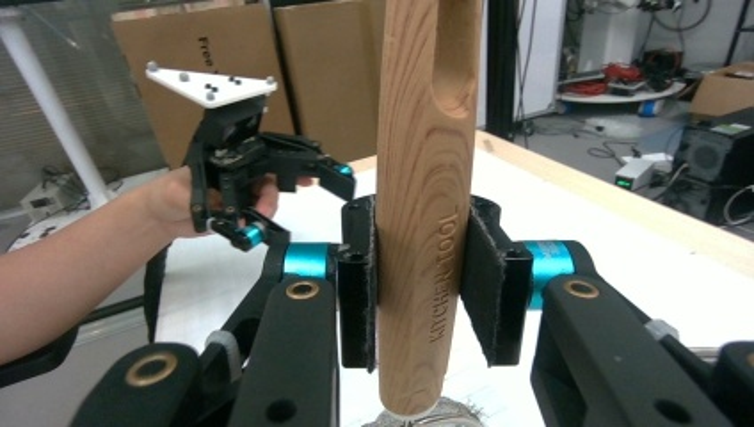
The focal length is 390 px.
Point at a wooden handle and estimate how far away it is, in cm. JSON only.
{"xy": [431, 50], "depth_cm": 7.4}
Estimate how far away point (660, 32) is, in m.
2.853
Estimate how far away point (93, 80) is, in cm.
195.4
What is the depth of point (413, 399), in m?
0.109
